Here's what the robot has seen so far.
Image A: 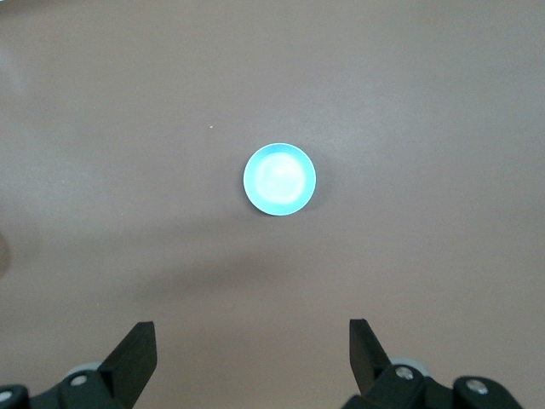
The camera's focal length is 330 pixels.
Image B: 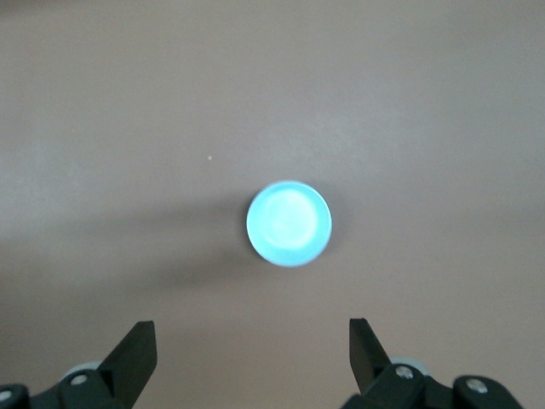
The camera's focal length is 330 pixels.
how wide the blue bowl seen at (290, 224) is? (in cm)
12.6 centimeters

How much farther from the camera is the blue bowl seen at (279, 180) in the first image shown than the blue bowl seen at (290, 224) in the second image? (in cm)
7.7 centimeters

